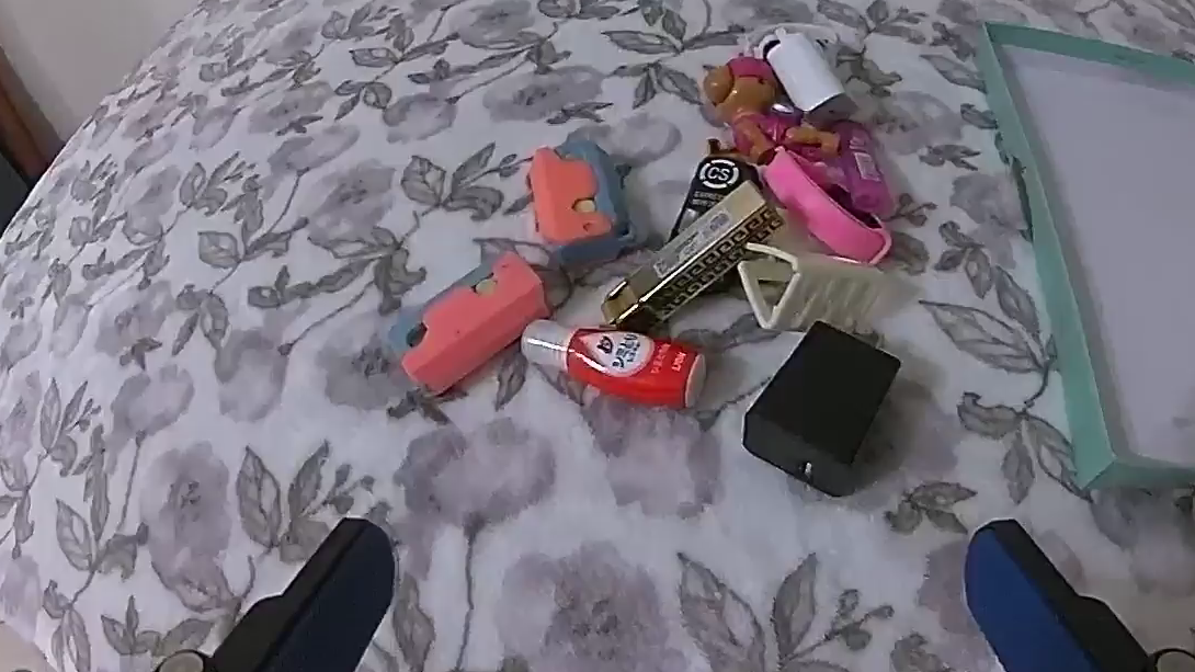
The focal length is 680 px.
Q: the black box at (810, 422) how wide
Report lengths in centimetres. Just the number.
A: 3.9
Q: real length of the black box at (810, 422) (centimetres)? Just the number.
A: 5.7
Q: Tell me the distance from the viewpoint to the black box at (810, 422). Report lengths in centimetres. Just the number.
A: 22.9
